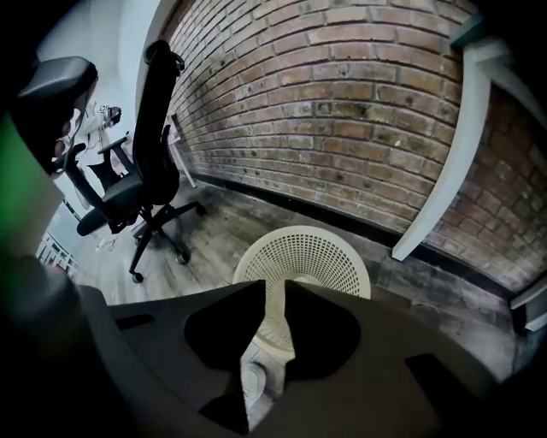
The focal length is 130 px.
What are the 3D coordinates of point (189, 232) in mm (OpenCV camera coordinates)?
(-571, 93, 757)

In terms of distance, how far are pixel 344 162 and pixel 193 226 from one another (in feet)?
3.038

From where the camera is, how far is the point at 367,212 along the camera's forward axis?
1.501 ft

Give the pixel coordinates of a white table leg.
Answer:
[453,162]

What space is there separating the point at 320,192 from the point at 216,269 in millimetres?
590

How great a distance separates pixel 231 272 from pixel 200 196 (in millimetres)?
843

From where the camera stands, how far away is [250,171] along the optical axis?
736mm

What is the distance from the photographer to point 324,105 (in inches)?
12.12

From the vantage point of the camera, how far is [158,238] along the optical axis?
768 mm

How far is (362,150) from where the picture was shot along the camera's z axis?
1.093 feet

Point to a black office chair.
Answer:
(141, 170)

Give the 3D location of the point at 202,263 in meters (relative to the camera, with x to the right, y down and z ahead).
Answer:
(-0.368, 0.227, 0.583)

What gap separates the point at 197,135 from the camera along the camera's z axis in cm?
80.3

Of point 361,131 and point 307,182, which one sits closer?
point 361,131

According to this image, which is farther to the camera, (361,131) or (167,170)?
(167,170)

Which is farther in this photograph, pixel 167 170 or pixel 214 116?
pixel 214 116

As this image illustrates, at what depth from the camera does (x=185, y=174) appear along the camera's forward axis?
5.258 feet

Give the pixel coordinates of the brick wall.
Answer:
(360, 93)

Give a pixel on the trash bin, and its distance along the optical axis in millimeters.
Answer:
(316, 256), 335 millimeters

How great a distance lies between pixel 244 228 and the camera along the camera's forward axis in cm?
70.0

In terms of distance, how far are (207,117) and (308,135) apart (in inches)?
26.15
